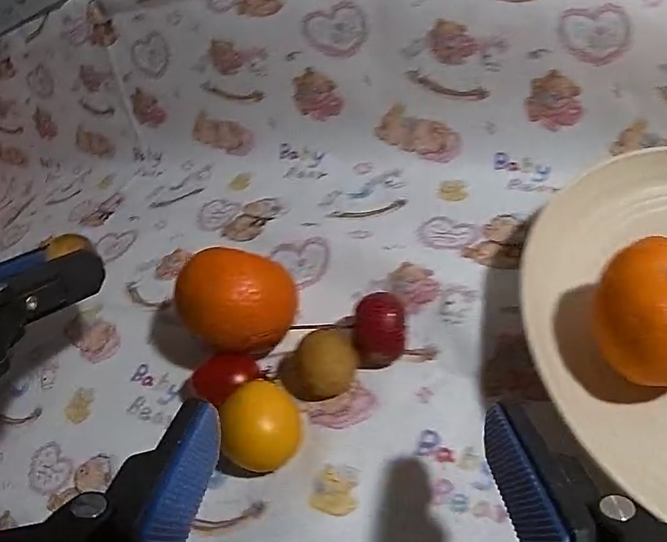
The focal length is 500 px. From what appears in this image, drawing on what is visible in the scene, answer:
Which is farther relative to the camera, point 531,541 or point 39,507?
point 39,507

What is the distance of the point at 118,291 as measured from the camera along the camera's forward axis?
261mm

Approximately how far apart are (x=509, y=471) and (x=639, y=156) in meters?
0.180

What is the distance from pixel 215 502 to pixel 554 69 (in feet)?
0.800

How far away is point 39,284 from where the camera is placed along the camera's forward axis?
0.159 metres

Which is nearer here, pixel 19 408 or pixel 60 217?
pixel 19 408

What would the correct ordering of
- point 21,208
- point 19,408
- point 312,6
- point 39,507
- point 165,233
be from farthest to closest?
point 21,208
point 165,233
point 312,6
point 19,408
point 39,507

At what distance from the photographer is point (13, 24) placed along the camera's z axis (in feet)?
1.025

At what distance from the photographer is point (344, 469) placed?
0.530 feet

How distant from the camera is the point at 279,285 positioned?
0.186m

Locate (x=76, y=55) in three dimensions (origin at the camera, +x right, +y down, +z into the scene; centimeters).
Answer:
(-19.4, -16.1, 31.6)

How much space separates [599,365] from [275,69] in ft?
0.756

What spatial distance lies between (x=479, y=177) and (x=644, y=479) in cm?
17.9

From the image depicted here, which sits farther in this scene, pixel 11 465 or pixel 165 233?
pixel 165 233

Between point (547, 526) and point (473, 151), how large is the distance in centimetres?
22.6

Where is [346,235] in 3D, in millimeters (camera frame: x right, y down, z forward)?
(7, -17, 247)

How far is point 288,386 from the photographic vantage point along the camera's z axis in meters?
0.192

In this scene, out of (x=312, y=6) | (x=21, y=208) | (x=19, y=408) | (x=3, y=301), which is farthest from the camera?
(x=21, y=208)

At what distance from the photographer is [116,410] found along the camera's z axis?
0.201 m

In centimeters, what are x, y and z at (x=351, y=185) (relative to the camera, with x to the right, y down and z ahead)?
(1.0, -4.9, 28.2)

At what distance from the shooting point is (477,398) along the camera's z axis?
6.68 inches

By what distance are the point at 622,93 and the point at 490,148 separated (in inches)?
3.15

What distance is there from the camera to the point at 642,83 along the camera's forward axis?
20.2cm
